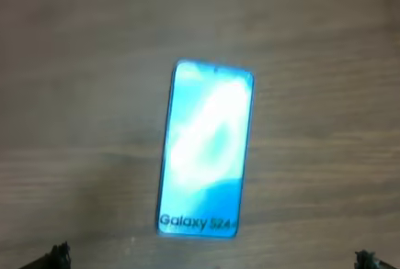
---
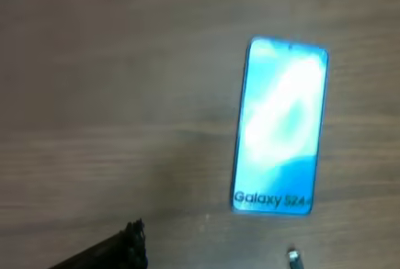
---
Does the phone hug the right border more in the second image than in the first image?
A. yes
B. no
A
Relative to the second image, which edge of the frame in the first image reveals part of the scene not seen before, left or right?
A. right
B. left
A
